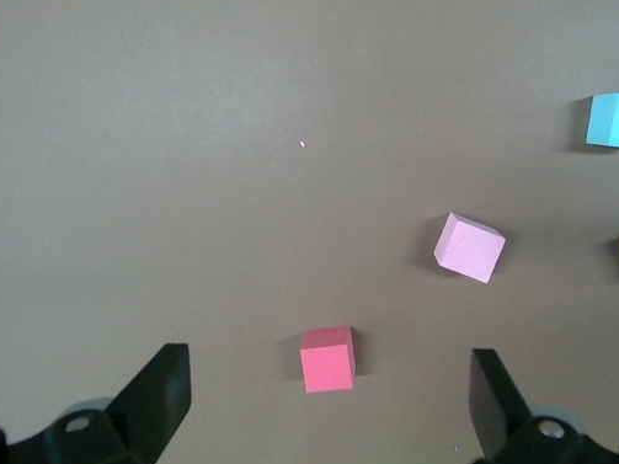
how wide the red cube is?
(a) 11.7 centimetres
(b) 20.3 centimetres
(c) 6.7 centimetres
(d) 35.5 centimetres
c

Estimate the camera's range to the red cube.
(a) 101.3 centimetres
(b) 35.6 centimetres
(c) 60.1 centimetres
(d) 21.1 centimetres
c

